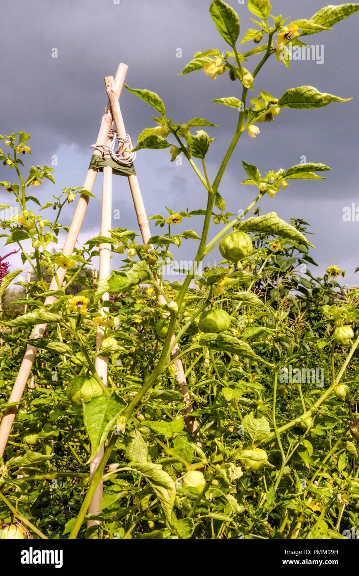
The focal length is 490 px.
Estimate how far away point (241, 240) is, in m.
0.595
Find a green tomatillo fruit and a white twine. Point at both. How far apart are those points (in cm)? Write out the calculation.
Green tomatillo fruit: pixel (83, 389), depth ≈ 65.8 cm
White twine: pixel (119, 150), depth ≈ 117.3 cm
Offset in the image plane ≈ 47.0 cm
Depth offset = 117.3 − 65.8 = 51.5 cm
Total distance = √(offset in the image plane² + depth offset²) = √(47.0² + 51.5²) = 69.7 cm
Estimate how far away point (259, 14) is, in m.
0.583
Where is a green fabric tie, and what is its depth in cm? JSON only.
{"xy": [113, 165], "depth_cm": 115.4}
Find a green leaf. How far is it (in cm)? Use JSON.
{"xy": [272, 227], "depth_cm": 58.5}
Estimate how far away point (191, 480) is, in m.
0.754
